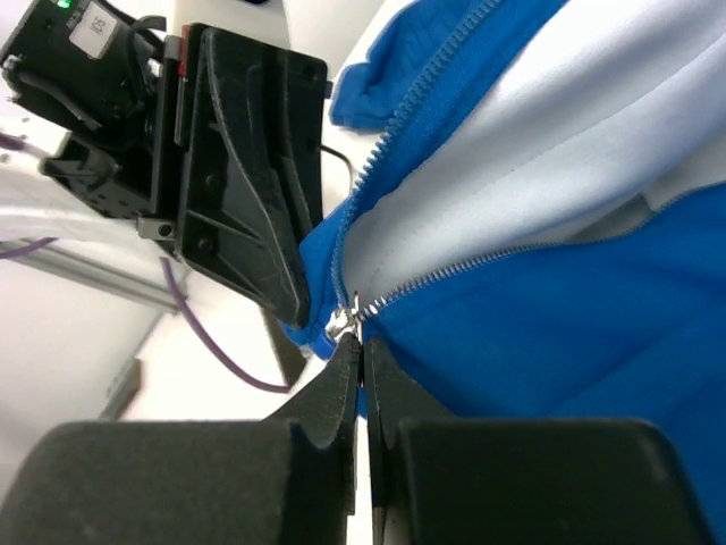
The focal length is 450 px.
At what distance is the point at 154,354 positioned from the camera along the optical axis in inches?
29.78

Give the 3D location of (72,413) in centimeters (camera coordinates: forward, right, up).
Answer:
(84.8, -57.0, -26.5)

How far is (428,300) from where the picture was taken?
13.9 centimetres

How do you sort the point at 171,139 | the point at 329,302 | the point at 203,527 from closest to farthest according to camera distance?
the point at 203,527 → the point at 329,302 → the point at 171,139

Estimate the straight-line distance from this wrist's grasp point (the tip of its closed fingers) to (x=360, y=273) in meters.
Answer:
0.024

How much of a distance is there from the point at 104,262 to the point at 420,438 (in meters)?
0.781

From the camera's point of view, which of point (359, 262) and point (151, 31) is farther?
point (151, 31)

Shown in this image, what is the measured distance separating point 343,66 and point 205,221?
59.6 cm

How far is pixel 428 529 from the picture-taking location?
29mm

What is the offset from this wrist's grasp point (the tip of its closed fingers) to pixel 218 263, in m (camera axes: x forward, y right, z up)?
(0.054, -0.066, 0.029)

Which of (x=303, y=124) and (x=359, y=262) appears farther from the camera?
(x=303, y=124)

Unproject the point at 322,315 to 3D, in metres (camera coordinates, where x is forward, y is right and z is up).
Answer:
(0.170, -0.017, -0.015)

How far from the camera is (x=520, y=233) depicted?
0.446 ft

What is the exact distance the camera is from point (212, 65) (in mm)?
181

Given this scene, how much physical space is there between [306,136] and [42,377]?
84.8 cm

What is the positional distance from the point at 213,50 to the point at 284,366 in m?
0.322

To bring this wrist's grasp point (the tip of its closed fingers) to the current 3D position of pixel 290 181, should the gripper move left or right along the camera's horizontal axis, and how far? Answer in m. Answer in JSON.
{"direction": "left", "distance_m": 0.032}

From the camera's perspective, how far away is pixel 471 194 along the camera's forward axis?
135 mm

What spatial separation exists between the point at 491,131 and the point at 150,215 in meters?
0.161

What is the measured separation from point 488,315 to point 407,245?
3.3cm

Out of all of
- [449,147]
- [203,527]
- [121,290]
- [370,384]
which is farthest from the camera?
[121,290]

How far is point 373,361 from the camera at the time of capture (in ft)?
0.375

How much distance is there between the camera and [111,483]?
0.031 meters

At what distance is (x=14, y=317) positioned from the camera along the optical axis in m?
0.726

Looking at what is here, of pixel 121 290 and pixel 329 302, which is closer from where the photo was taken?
pixel 329 302

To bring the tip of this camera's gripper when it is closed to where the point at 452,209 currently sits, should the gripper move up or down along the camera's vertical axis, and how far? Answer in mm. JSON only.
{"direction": "up", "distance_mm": 44}

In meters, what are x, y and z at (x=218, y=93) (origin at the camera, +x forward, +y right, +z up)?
(0.181, -0.061, 0.074)
